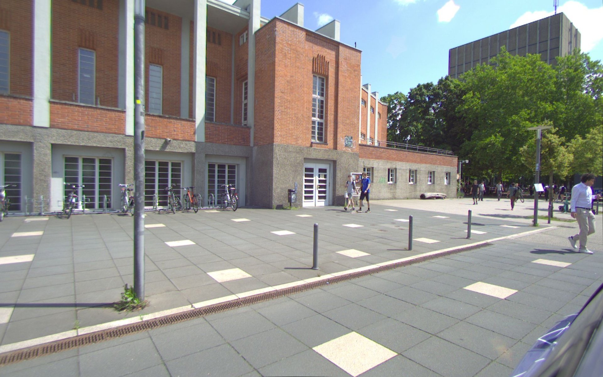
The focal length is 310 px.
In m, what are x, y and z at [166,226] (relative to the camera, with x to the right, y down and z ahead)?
(-3.92, 1.21, 9.37)

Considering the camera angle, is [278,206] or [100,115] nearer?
[100,115]

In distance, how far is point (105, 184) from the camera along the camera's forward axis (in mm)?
13534

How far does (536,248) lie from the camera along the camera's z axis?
7730mm

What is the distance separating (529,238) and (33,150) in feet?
55.8

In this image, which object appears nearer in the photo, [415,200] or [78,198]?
[78,198]

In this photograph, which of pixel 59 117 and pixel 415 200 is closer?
pixel 59 117

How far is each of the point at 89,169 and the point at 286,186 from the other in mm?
8597

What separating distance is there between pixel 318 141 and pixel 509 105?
31.6m

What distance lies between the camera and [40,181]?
37.8ft

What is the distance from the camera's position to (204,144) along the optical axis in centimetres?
1521

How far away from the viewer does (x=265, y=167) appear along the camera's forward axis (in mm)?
15649

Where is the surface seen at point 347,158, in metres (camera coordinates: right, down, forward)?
(2.92, -1.49, 18.11)

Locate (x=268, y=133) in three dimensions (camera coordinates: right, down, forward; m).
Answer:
(-1.46, -2.48, 15.53)

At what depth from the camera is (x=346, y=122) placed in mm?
17974

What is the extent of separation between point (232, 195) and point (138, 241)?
270 inches

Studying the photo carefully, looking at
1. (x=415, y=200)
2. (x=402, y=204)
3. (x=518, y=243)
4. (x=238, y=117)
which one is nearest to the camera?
(x=518, y=243)

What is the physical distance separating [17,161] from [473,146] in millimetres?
41405

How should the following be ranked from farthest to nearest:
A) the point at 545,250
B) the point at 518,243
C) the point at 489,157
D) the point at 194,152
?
the point at 489,157, the point at 194,152, the point at 518,243, the point at 545,250

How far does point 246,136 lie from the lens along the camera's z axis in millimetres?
16469

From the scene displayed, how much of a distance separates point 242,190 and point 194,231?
8249 millimetres

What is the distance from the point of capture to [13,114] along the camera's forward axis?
1104 cm

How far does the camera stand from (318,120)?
1730 centimetres
